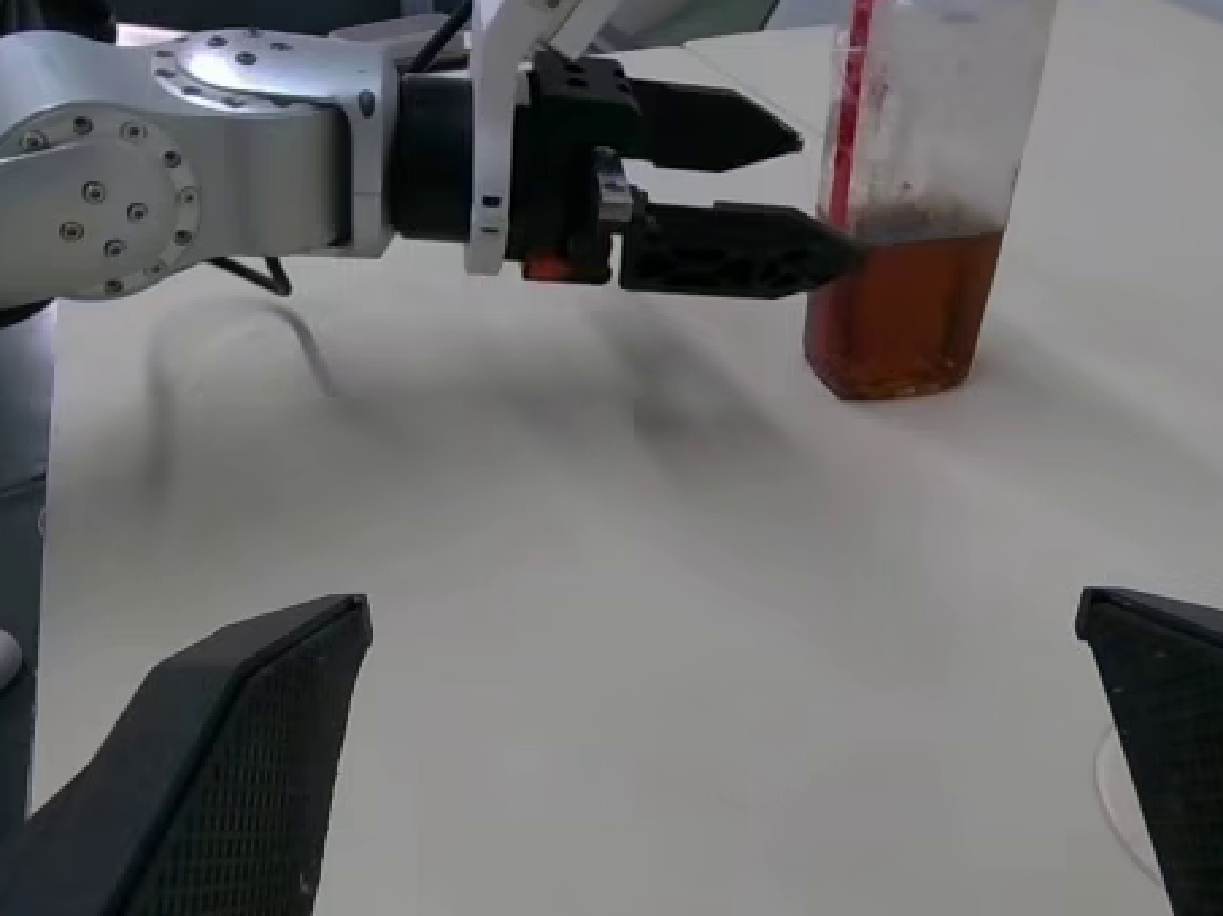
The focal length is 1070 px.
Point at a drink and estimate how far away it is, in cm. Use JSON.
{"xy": [894, 331], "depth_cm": 36.9}
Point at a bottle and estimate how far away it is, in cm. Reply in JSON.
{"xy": [943, 47], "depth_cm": 31.3}
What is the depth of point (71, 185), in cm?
27.9
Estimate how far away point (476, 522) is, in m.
0.338
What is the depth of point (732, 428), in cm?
37.8
